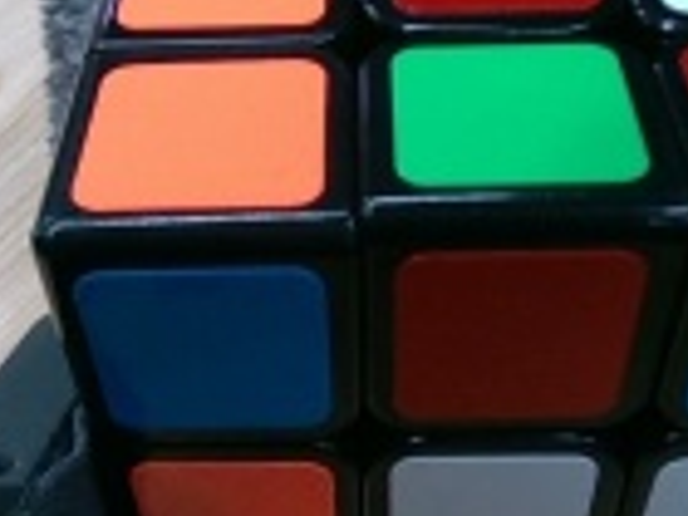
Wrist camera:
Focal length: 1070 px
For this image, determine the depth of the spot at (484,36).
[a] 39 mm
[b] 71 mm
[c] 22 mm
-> [b] 71 mm
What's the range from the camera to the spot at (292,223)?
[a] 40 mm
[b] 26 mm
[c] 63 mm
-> [c] 63 mm
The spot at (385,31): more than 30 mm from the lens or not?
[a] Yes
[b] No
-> [a] Yes
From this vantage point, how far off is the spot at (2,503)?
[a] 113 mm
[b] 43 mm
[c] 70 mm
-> [c] 70 mm
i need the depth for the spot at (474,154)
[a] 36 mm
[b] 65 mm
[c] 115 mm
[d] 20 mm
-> [b] 65 mm
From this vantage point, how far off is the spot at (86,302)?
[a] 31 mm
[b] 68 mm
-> [b] 68 mm
